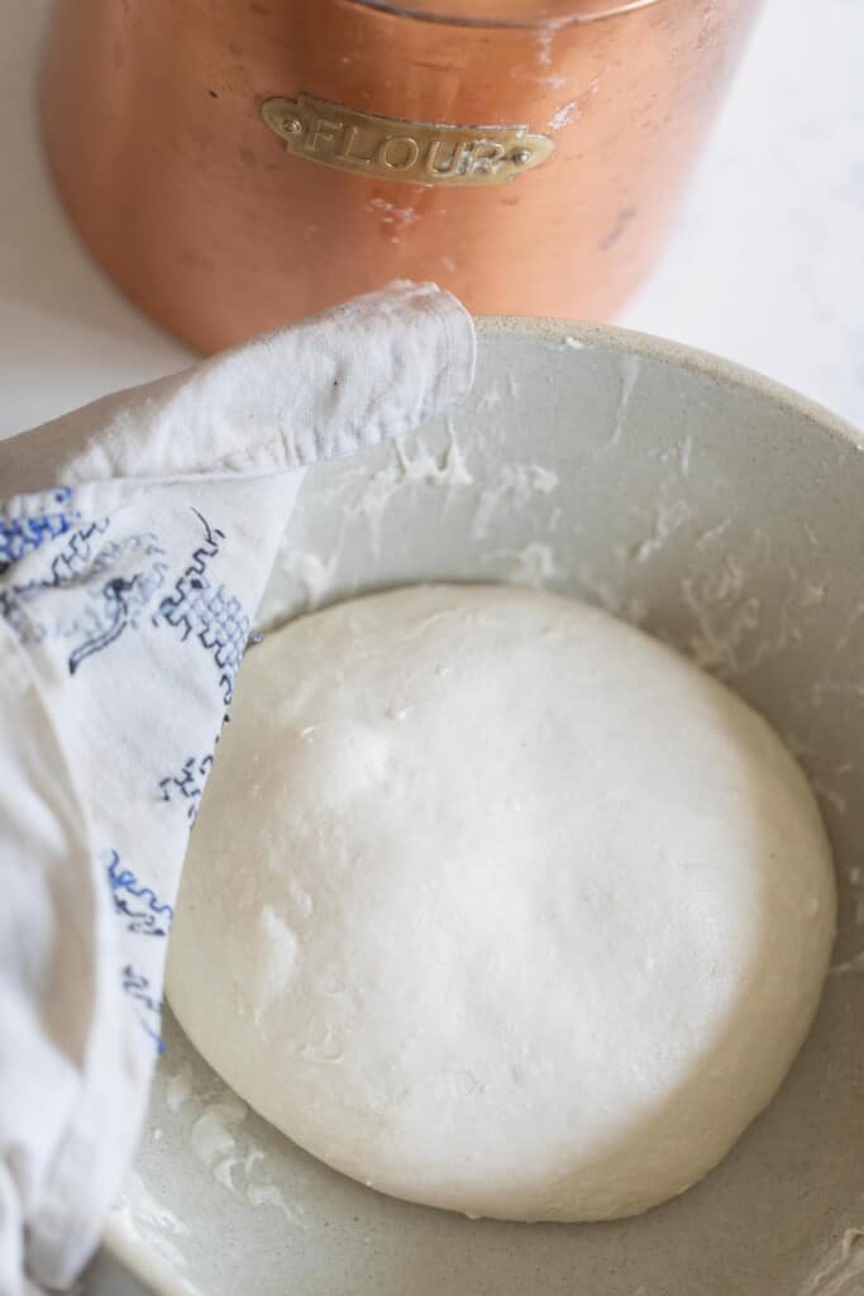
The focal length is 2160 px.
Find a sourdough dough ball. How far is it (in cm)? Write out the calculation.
Location: (500, 903)
Edge pixels: (225, 742), (786, 1068)
Size in pixels = √((786 − 225)² + (1068 − 742)²) = 649 px
Actual size ≈ 21.0 cm
Depth = focal length × actual size / size in pixels = 2160 × 21.0 / 649 = 69.9 cm
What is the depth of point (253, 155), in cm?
68.5
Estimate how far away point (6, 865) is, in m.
0.581
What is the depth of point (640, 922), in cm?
70.1
